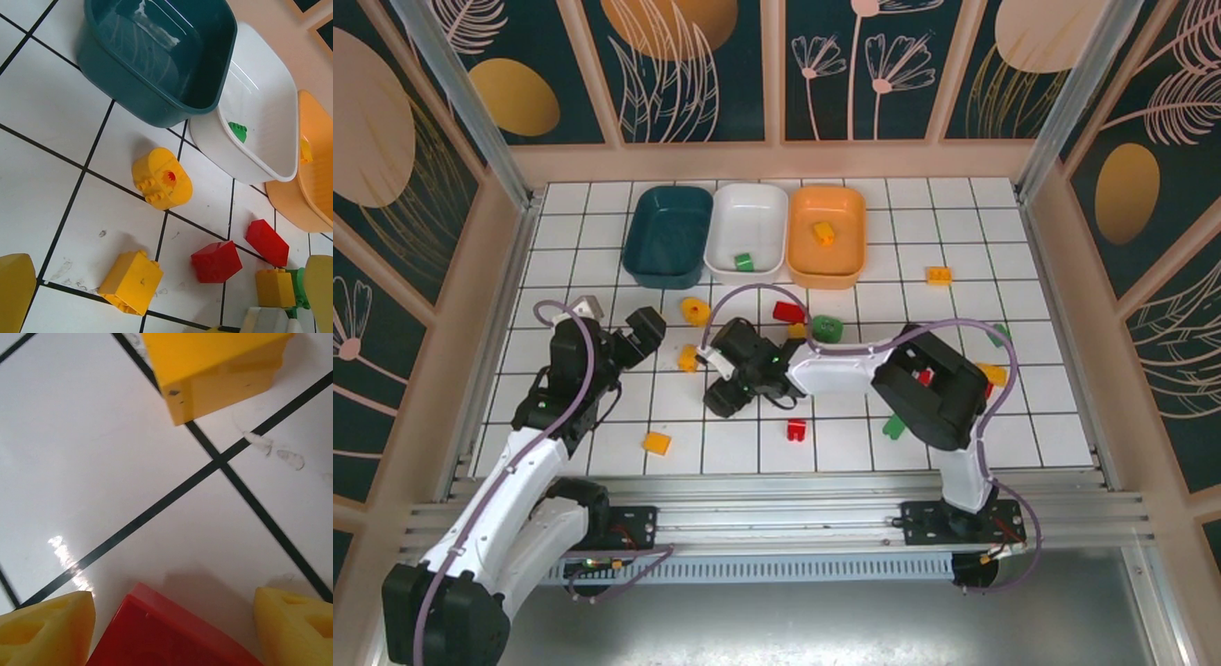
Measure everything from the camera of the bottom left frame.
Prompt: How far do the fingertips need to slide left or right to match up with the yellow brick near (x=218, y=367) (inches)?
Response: My estimate is 0.5 inches right.

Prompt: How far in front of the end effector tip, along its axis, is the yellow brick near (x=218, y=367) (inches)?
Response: About 0.8 inches along the axis.

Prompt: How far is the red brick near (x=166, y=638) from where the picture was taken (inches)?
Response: 3.2 inches or so.

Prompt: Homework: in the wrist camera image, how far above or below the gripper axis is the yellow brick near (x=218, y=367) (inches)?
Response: Go 2.8 inches up.

